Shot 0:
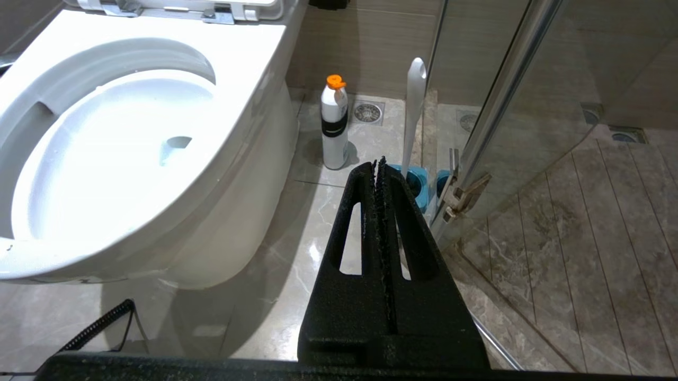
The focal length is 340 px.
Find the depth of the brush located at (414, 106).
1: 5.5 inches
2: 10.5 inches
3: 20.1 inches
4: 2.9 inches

3

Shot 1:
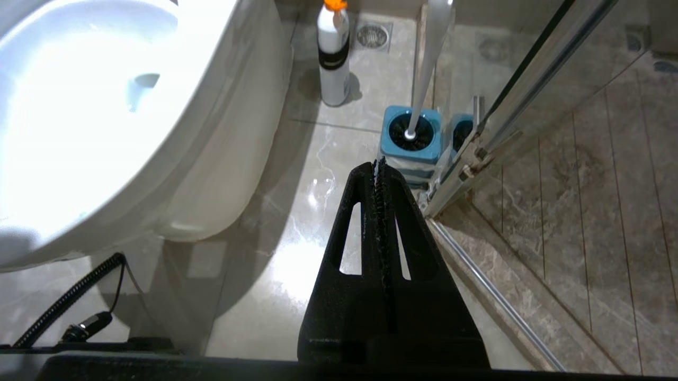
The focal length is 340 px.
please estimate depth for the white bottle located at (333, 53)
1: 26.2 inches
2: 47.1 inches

1

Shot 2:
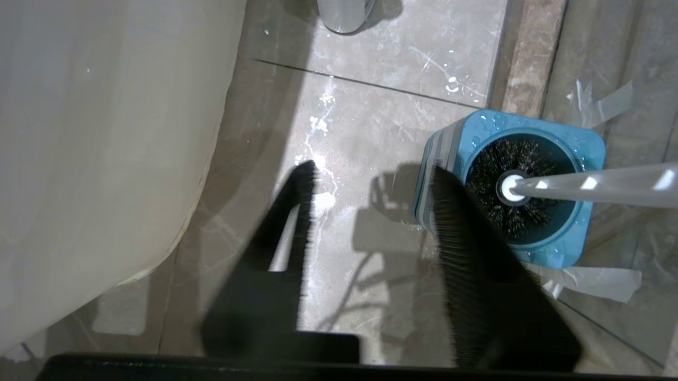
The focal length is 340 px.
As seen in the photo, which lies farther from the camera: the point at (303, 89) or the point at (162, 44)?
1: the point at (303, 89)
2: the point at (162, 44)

1

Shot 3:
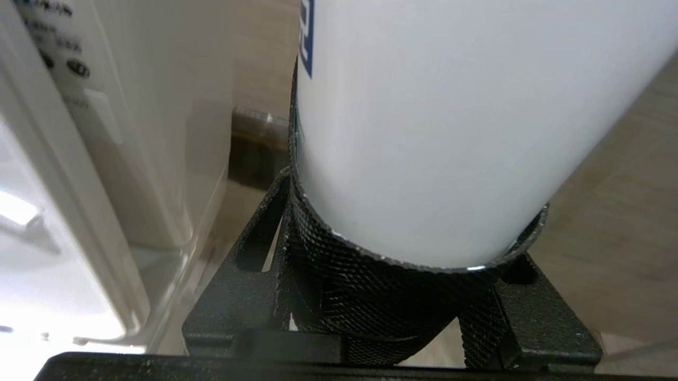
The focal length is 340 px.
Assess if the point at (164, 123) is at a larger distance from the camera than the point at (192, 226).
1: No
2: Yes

1

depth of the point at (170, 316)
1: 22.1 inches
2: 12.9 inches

2

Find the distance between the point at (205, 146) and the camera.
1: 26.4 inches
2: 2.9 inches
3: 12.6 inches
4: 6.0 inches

3

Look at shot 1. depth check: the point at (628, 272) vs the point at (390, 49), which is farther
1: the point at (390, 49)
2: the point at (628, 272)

1

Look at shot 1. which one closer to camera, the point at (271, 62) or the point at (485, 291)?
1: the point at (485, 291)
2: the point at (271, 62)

1

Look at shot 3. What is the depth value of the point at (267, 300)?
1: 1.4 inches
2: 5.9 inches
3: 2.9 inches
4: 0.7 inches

3

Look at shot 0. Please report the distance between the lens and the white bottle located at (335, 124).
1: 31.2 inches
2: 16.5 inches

1

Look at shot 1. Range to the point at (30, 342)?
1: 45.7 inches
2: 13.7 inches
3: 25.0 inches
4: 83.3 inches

3

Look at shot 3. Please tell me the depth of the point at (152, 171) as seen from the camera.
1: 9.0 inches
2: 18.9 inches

1

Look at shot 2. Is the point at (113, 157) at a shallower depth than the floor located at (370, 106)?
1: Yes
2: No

1

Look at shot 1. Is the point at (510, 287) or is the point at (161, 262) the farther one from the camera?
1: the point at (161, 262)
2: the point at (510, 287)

1

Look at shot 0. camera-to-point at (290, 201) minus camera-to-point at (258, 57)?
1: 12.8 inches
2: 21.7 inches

1

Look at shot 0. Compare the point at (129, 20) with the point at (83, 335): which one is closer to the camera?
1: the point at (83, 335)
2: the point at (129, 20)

2

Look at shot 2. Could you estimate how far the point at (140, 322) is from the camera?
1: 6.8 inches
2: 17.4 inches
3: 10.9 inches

2

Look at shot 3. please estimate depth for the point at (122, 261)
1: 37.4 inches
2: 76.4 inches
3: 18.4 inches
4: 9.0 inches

4

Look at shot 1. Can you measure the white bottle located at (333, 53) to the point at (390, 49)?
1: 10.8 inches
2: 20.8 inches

1

